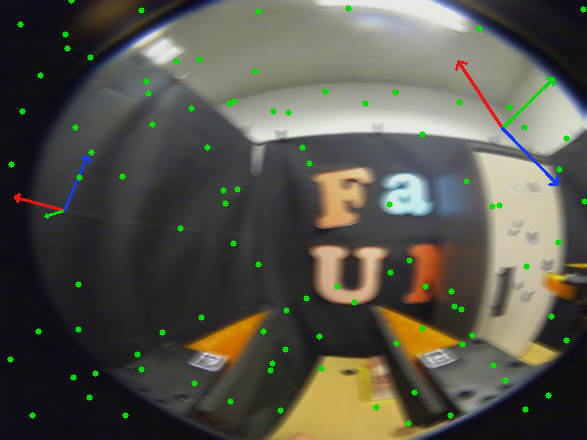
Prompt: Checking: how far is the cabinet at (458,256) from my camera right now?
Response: 440 mm

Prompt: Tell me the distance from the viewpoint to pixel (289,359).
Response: 830 mm

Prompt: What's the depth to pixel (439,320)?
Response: 488 mm

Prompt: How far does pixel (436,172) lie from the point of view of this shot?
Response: 764 mm

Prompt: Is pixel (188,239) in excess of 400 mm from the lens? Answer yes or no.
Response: Yes

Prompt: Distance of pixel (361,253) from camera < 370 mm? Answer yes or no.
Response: No

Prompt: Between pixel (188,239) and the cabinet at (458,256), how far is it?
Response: 873 mm

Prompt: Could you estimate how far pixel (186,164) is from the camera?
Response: 580 mm

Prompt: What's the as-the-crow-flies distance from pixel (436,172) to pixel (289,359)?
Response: 1385 mm

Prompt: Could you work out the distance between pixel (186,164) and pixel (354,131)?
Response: 912 mm

